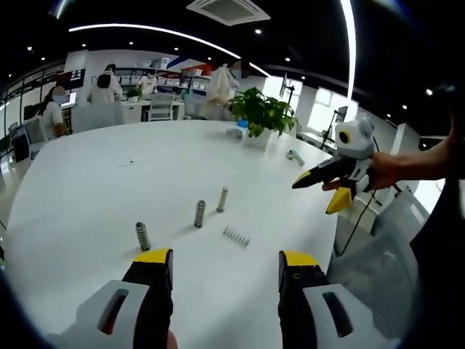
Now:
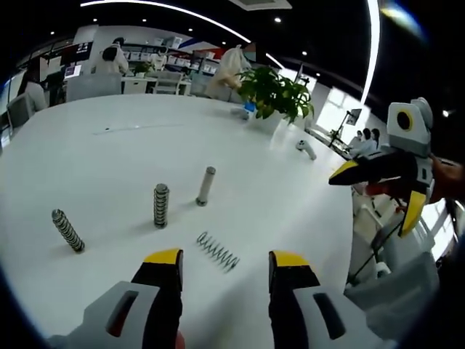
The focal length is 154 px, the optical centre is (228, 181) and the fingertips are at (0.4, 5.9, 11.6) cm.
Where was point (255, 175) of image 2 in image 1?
[255, 187]
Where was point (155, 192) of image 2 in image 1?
[198, 205]
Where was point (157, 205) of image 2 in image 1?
[198, 213]
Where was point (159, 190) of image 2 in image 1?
[200, 204]
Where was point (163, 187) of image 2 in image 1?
[202, 202]
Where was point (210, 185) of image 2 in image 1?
[225, 198]
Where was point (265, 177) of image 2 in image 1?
[262, 187]
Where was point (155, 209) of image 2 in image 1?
[196, 216]
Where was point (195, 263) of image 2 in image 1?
[224, 245]
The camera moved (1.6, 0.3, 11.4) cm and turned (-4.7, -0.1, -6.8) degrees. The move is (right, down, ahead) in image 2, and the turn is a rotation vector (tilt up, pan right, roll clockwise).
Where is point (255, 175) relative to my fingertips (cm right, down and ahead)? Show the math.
In image 1: (255, 187)
Lens distortion: small
Corrected for the turn = (255, 187) rotated by (4.7, 0.1, 6.8) degrees = (255, 178)
Shift in y = 178 − 175 = 3 px, too small to triangulate
Depth by eye ≈ 33.0 cm
Right of the camera = (x − centre x) × depth / focal length = (255 − 228) × 33.0 / 154 = 5.8 cm
Down from the camera = (y − centre y) × depth / focal length = (175 − 181) × 33.0 / 154 = -1.3 cm
Offset = (right, down, depth) − fingertips = (5.8, -1.3, 33.0) − (0.4, 5.9, 11.6) = (5.4, -7.2, 21.4) cm
Would closing now pinch that exact spot? no
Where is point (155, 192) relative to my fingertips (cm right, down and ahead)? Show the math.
In image 1: (198, 205)
Lens distortion: too large to triangulate
Depth by eye ≈ 13.2 cm
Right of the camera ≈ -6.8 cm
Down from the camera ≈ 1.0 cm
Offset = (right, down, depth) − fingertips = (-6.8, 1.0, 13.2) − (0.4, 5.9, 11.6) = (-7.2, -4.9, 1.6) cm
Would closing now pinch that exact spot? no
